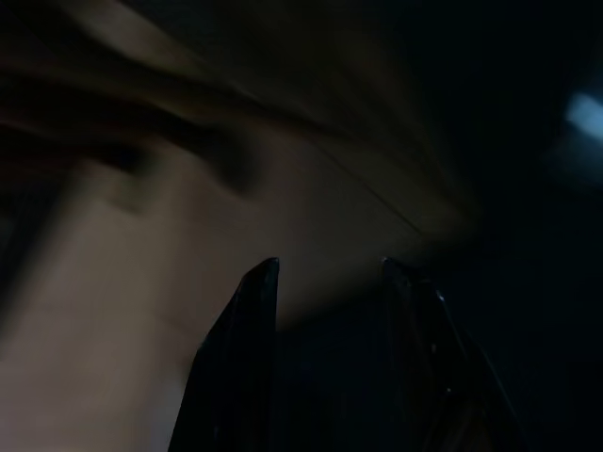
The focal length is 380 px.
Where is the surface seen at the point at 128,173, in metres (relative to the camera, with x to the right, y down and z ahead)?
(-0.395, -0.121, 0.861)

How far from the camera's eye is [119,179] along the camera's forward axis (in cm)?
86.4

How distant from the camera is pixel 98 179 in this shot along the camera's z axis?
850mm

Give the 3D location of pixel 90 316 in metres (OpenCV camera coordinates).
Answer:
(-0.468, 0.201, 0.835)

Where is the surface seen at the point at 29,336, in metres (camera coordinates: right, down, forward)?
(-0.578, 0.234, 0.796)

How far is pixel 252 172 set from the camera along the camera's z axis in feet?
2.934

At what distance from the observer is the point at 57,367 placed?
0.807m

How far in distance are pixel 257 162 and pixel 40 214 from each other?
19.40 inches

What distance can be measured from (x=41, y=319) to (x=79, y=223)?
8.65 inches

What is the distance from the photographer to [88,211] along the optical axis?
852 millimetres

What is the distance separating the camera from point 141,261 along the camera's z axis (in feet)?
2.859

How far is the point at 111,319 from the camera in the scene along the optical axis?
0.845 m

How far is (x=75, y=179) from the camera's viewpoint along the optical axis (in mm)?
833

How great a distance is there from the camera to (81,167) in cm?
82.0
